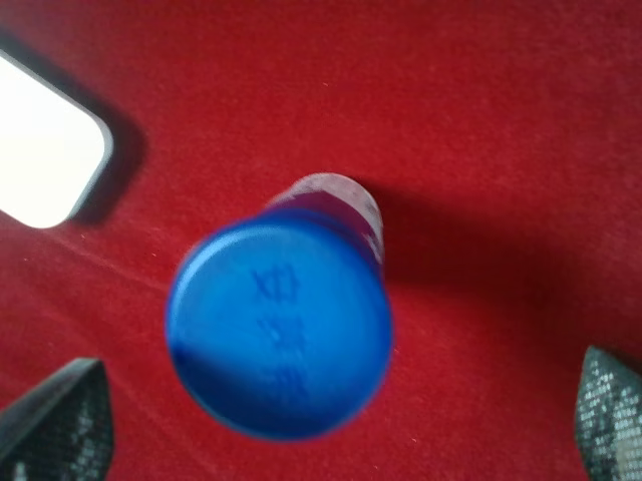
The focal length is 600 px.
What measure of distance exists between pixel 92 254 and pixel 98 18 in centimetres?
11.6

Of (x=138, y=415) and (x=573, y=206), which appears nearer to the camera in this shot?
(x=573, y=206)

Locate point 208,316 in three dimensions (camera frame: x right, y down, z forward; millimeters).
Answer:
(-24, 16, 132)

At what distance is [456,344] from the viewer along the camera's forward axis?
12.10 inches

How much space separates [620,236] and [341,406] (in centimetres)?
21.6

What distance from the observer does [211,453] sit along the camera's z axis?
0.327m

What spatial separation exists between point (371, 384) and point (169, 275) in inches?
7.89

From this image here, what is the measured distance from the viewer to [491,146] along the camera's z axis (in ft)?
0.955

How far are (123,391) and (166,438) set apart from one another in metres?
0.034

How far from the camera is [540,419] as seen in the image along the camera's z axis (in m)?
0.310

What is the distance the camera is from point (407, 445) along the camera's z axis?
0.318 m

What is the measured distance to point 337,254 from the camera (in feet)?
0.421

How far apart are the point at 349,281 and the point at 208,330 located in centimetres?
3.3

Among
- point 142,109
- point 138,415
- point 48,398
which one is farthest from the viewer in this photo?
point 138,415

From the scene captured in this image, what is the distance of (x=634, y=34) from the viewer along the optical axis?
279mm

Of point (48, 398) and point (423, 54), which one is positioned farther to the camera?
point (423, 54)

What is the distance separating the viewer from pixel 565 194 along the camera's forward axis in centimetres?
29.2

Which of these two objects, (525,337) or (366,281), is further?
(525,337)

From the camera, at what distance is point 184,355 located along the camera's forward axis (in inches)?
5.24

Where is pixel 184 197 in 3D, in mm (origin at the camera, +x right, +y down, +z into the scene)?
(-68, -24, 306)

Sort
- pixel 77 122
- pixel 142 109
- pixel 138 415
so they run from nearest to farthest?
pixel 77 122
pixel 142 109
pixel 138 415

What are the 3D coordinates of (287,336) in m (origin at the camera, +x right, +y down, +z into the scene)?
(-0.007, 0.020, 0.131)
